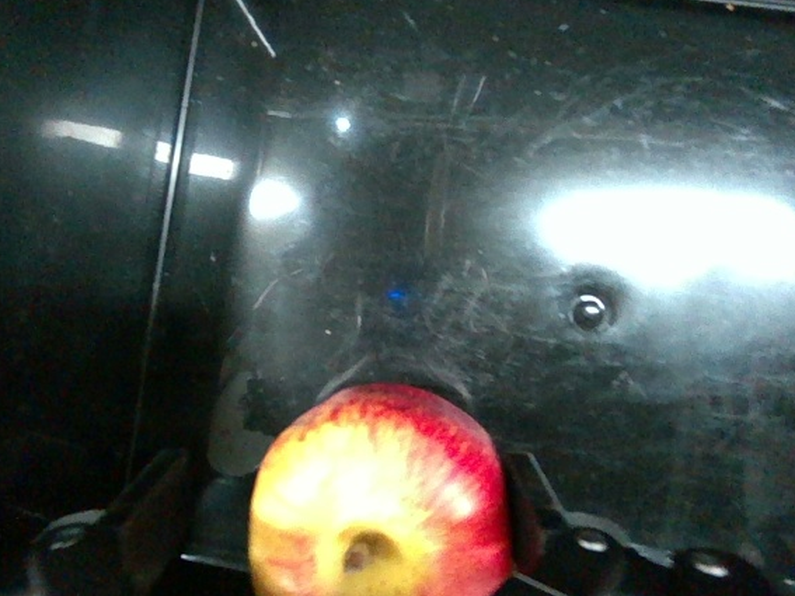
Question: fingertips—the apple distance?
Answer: approximately 5.2cm

